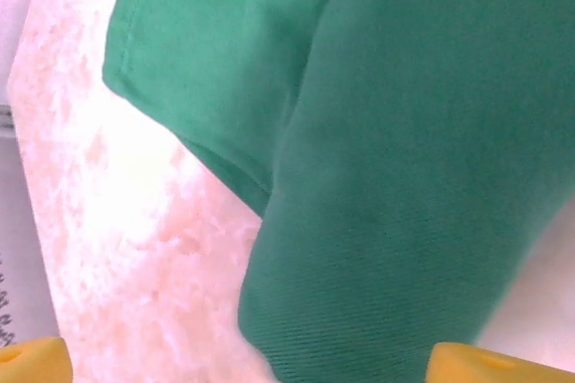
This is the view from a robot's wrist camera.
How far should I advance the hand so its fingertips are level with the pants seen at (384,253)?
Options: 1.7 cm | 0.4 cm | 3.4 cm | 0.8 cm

3.4 cm

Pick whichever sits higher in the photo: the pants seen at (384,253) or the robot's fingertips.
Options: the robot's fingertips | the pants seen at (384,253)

the pants seen at (384,253)

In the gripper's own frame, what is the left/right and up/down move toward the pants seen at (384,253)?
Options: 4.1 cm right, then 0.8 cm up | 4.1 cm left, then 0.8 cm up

4.1 cm right, then 0.8 cm up

